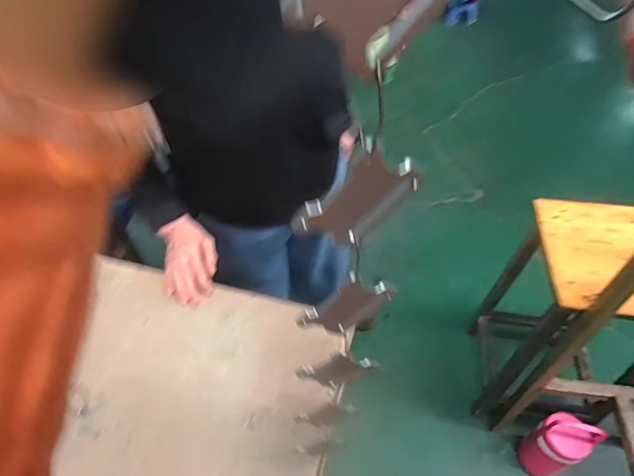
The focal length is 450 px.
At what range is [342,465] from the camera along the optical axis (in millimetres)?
1254

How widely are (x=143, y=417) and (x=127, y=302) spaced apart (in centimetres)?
18.5

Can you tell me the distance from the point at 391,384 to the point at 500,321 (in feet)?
1.330

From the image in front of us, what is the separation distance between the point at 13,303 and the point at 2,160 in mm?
22

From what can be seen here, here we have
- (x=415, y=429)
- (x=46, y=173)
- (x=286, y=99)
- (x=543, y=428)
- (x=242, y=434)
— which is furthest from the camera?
(x=415, y=429)

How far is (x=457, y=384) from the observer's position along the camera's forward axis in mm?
1394

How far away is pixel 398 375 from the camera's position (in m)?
1.423

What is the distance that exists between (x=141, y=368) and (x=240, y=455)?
192mm

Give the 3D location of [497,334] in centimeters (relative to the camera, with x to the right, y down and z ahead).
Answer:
(57.4, 30.8, 144.9)

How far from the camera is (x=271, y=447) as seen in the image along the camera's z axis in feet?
1.823

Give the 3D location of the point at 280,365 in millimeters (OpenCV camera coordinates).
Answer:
(-51, 179, 623)

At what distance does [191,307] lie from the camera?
0.685 m

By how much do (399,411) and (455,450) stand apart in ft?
0.600

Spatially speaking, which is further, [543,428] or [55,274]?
[543,428]

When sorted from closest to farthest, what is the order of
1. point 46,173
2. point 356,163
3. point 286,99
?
point 46,173 < point 356,163 < point 286,99

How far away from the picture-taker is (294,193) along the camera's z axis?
72.0 centimetres

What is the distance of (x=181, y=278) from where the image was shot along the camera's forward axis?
69.0 centimetres

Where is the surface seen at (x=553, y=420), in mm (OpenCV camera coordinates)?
(595, 458, 1149)

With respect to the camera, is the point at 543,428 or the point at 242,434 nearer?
the point at 242,434

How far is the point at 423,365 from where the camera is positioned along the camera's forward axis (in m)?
1.431

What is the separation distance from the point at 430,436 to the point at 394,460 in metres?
0.131

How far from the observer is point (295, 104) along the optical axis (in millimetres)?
663

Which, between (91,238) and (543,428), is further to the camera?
(543,428)
